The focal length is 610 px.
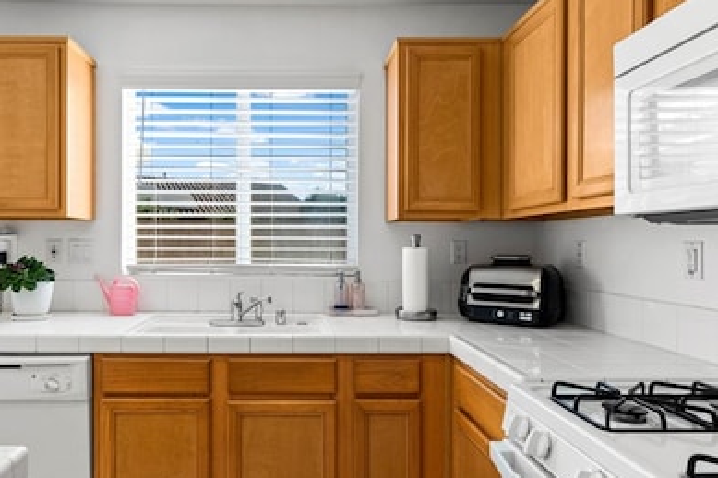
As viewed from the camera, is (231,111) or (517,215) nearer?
(517,215)

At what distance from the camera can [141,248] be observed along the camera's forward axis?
2.96 metres

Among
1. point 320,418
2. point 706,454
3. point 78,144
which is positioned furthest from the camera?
point 78,144

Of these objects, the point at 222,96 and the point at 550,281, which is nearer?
the point at 550,281

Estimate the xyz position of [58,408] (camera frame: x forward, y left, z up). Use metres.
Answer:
(2.15, 1.12, -0.63)

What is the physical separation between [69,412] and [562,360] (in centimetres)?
172

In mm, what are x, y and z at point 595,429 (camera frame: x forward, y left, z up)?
(1187, -434, -355)

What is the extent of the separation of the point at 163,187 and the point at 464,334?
164 centimetres

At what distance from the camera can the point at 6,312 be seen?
9.01 feet

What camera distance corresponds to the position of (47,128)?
2.52m

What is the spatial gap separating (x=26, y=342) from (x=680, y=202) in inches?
83.1

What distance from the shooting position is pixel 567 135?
2.09m

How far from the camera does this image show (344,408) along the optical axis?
2.27m

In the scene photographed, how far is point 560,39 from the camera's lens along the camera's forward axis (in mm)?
2109

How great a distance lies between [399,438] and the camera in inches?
90.0

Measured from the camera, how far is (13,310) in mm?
2582

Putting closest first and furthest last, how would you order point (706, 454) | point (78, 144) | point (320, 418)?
point (706, 454) → point (320, 418) → point (78, 144)

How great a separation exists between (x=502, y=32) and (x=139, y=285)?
217cm

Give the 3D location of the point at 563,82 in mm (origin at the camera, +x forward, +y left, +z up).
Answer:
(2101, -665, 517)

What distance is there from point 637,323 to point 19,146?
254cm

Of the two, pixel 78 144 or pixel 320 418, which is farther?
pixel 78 144

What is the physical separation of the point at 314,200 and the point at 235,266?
520mm

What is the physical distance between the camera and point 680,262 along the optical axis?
6.57 feet
